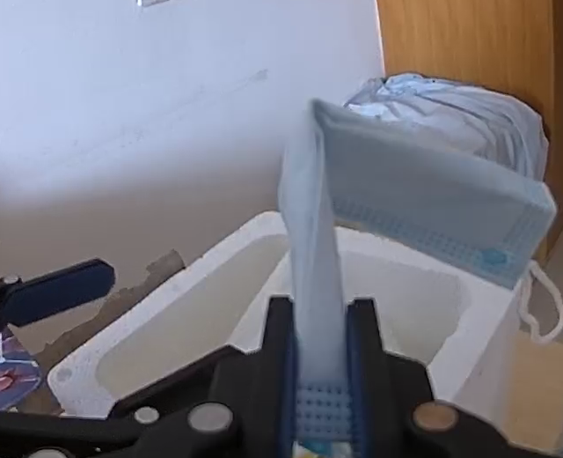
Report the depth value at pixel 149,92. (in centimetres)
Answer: 113.6
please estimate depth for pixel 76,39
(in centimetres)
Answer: 98.1
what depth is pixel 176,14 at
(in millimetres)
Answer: 1128
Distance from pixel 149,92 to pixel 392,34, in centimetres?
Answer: 87.8
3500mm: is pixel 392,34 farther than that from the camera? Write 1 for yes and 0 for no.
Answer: 0
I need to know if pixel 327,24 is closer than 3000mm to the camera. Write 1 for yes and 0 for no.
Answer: 1
